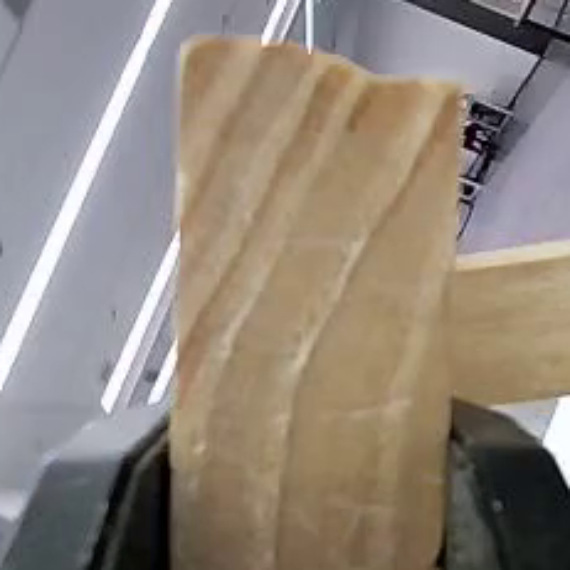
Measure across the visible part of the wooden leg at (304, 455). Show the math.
Actual size ≈ 2.8 cm
Endpoints: (170, 451), (441, 460)
Size in pixels = √((441 − 170)² + (460 − 451)²) = 271 px
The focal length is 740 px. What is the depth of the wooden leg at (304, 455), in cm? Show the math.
Depth = focal length × actual size ÷ size in pixels = 740 × 2.8 ÷ 271 = 7.6 cm
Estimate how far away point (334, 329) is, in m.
0.078
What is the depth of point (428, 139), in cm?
8.0
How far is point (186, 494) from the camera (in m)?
0.077
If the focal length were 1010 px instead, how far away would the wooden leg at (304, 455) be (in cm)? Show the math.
Depth = focal length × actual size ÷ size in pixels = 1010 × 2.8 ÷ 271 = 10.4 cm
